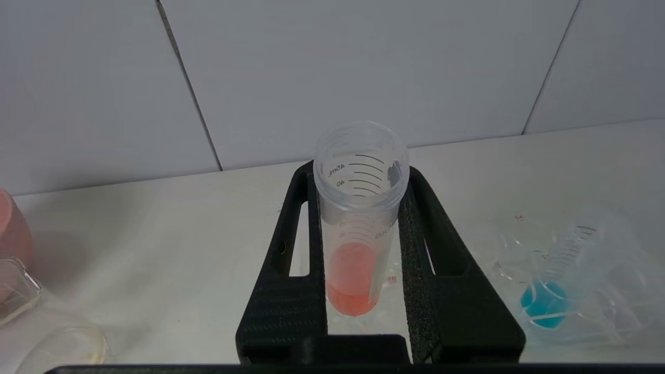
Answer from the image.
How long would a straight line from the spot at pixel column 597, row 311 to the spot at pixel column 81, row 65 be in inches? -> about 20.2 inches
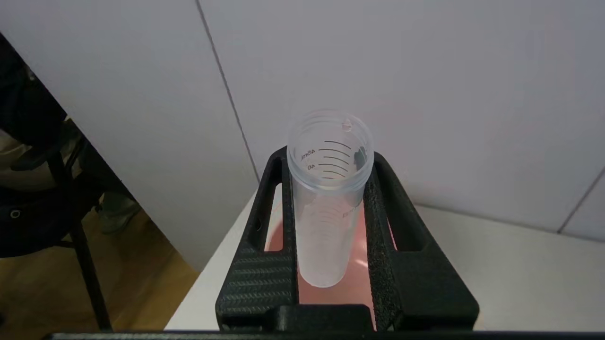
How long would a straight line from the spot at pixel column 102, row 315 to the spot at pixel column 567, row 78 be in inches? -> about 51.2 inches
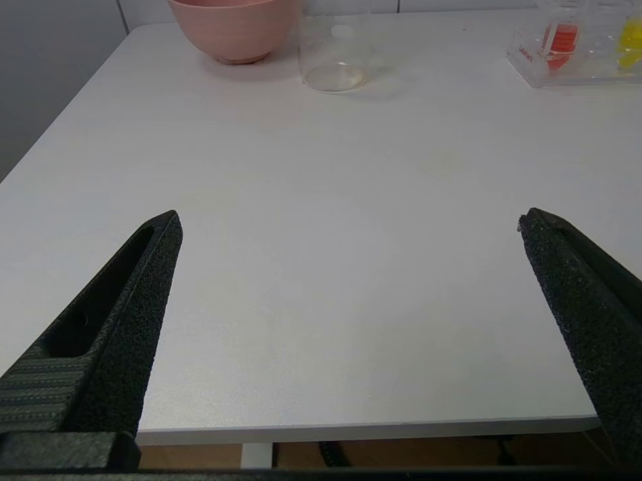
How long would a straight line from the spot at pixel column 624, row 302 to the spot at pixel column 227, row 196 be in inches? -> about 11.3 inches
